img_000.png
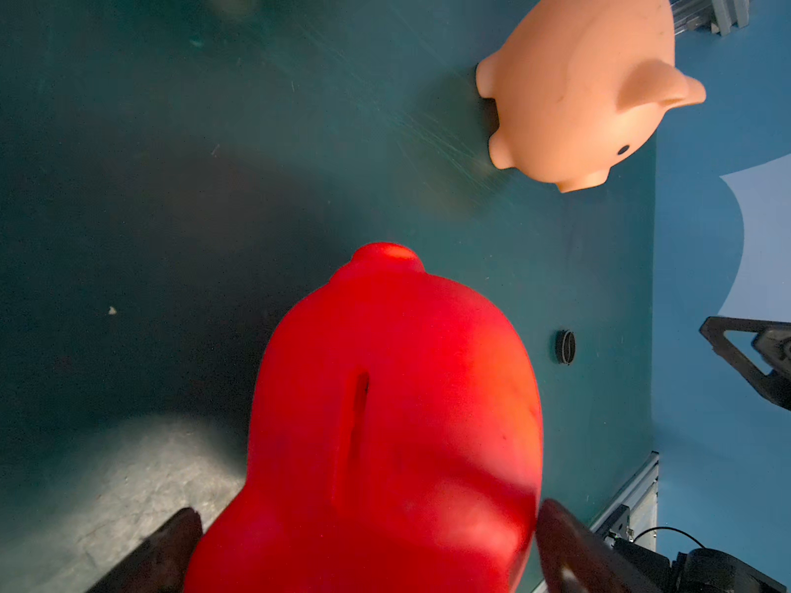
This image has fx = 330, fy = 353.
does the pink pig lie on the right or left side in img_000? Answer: right
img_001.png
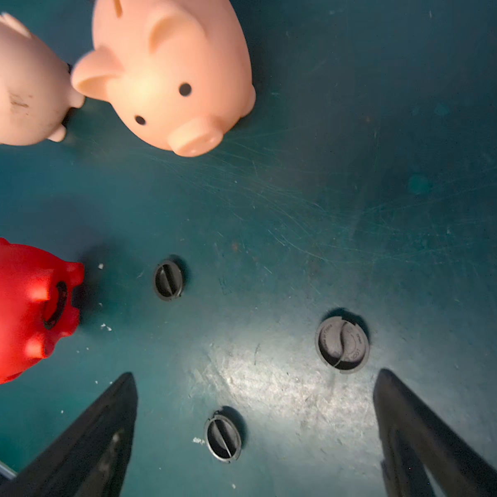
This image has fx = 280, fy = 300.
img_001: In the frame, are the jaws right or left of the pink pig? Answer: right
